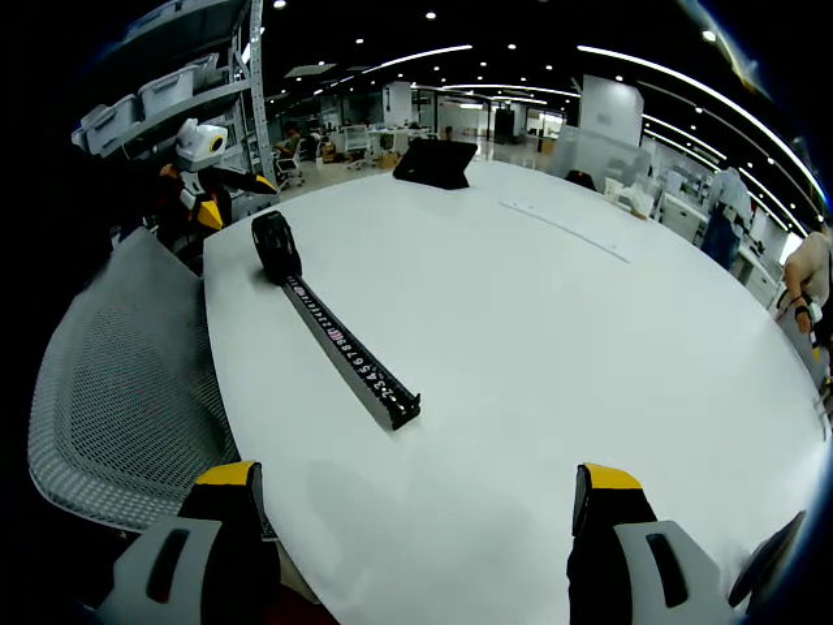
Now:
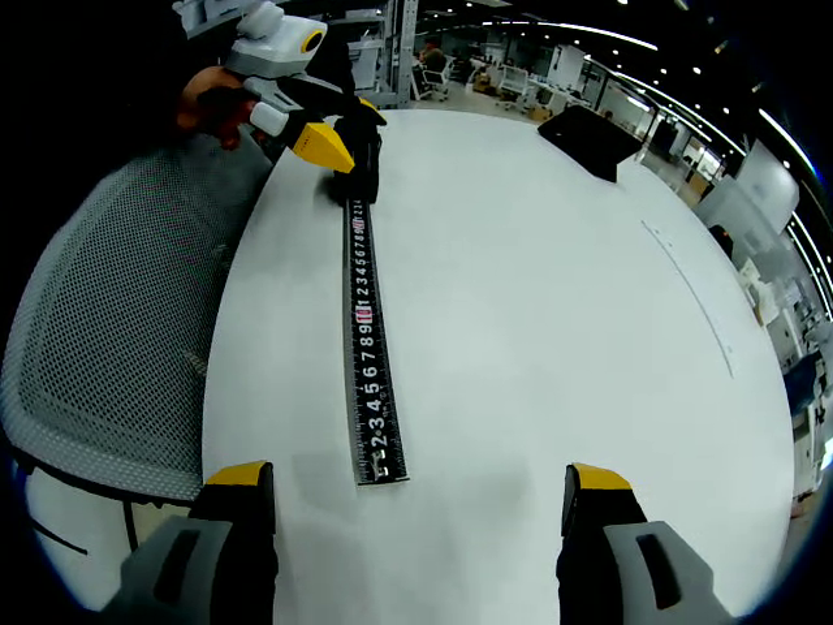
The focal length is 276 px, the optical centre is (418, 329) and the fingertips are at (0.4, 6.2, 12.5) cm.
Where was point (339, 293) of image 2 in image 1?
[307, 333]
